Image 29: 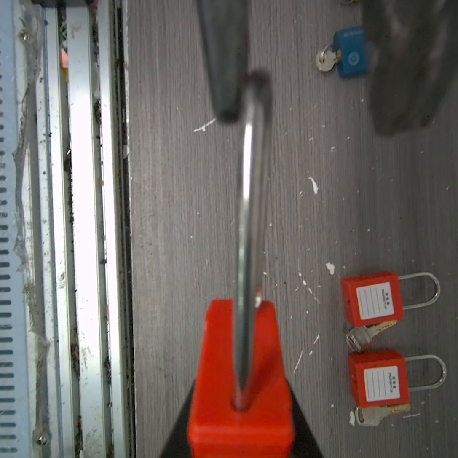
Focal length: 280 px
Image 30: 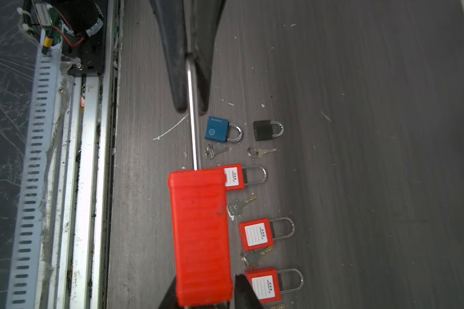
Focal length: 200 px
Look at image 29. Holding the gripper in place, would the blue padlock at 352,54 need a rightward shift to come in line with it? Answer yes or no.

no

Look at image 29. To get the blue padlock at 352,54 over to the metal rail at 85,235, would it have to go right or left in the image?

left

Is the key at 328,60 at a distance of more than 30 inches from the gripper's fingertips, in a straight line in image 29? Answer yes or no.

no

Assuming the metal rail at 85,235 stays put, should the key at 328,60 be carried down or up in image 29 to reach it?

down

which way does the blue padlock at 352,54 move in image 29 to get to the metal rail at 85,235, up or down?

down

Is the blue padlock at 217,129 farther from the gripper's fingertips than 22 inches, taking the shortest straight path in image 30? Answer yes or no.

no

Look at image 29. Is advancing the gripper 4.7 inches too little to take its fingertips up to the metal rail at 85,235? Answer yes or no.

yes

